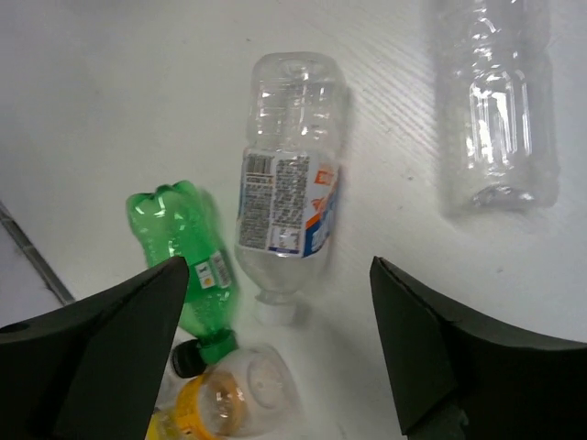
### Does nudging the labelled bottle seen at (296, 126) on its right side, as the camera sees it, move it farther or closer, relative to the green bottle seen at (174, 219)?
closer

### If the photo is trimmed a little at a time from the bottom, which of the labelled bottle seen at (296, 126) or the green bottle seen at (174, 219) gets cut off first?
the green bottle

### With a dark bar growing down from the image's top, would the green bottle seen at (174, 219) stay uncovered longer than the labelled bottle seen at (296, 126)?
yes

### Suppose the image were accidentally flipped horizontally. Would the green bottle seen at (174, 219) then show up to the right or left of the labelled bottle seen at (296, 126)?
right

